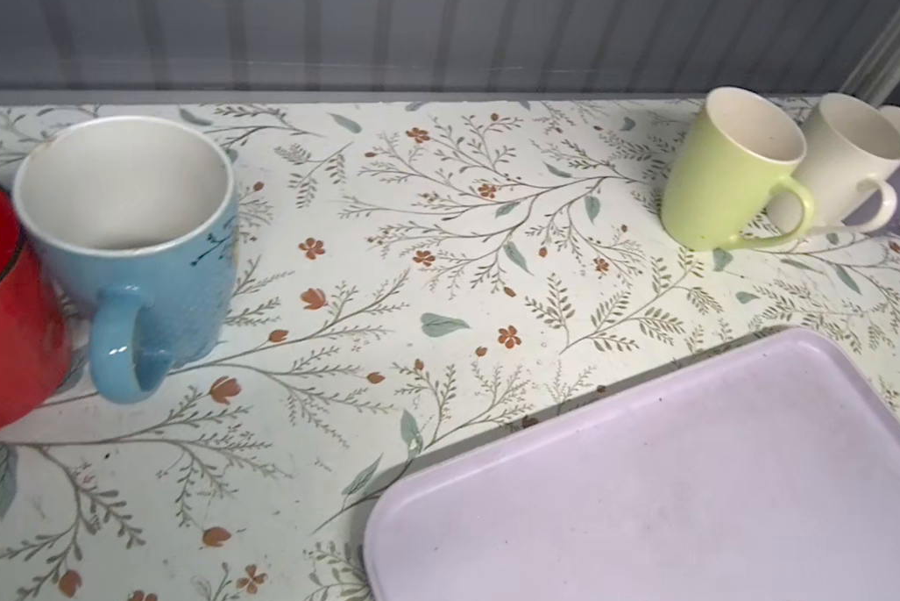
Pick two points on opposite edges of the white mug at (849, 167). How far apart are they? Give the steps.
True size: about 10.5 cm
Opposite edges: (840, 225), (860, 101)
Size in the image = sqrt((860 - 840)^2 + (225 - 101)^2) = 126 px
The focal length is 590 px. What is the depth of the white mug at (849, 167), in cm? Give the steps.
Distance from the camera = focal length * true size / size in the image = 590 * 10.5 / 126 = 49.2 cm
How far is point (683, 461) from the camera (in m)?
0.374
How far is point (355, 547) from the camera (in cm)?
29.5
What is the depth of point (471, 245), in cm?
43.6
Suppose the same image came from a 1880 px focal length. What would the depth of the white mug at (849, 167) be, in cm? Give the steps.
Distance from the camera = focal length * true size / size in the image = 1880 * 10.5 / 126 = 156.7 cm
